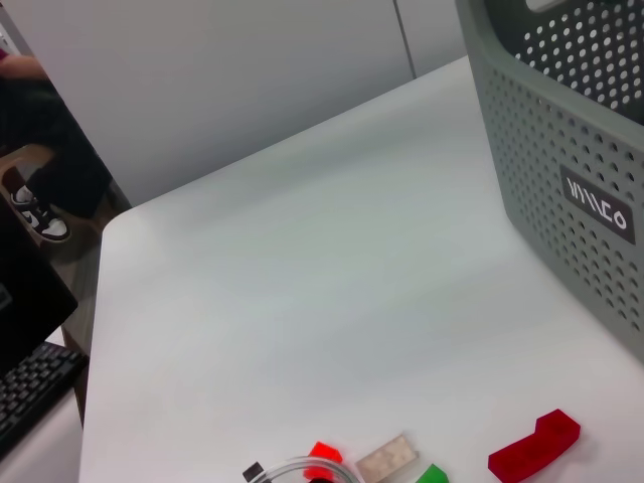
Compute the depth of the red block @ (533, 445) in camera coordinates. 31.4 centimeters
Of pixel (354, 199) and the label @ (599, 205), which one is farther from the camera? pixel (354, 199)
Camera-to-pixel (108, 252) range? 64.5 centimeters
How far is the red block @ (533, 445) away from the label @ (599, 205)? 12.5 centimeters
Pixel (46, 224) closer than 300 centimeters to the lens? yes
How far off is pixel (486, 238) from pixel (473, 339)? 9.8 centimeters
